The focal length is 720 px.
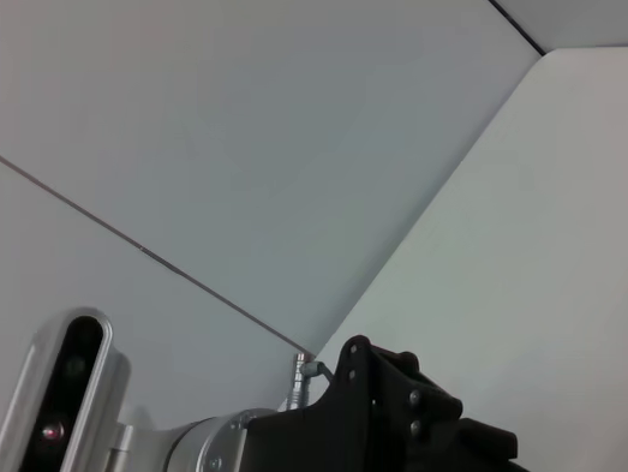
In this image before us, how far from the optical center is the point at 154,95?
676mm

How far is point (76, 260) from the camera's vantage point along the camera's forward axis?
2.260ft

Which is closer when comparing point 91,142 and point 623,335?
point 623,335

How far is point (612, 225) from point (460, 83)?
287mm

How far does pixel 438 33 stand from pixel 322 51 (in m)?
0.127

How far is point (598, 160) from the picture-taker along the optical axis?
0.587m

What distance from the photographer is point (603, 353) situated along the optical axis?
469 millimetres

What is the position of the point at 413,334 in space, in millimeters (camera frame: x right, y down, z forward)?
(90, 89, 651)

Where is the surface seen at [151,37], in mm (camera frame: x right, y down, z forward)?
(-146, -179, 665)

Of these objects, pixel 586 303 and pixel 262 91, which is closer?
pixel 586 303

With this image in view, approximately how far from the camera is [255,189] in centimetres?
72.6

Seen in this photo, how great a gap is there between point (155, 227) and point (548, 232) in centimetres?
36.2

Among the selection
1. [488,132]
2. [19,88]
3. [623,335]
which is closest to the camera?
[623,335]

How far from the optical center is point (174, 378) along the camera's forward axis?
29.36 inches

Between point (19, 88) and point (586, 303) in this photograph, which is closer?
point (586, 303)

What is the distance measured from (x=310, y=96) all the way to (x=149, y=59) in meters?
0.156

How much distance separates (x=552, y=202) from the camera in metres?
0.601

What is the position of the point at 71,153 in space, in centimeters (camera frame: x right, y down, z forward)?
(-21.8, -7.5, 66.6)

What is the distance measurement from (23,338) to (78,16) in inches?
11.69

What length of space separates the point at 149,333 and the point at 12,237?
6.12 inches

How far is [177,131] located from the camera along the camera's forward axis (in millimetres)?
690

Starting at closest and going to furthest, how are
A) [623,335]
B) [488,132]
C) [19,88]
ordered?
[623,335], [19,88], [488,132]

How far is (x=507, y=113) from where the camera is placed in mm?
749
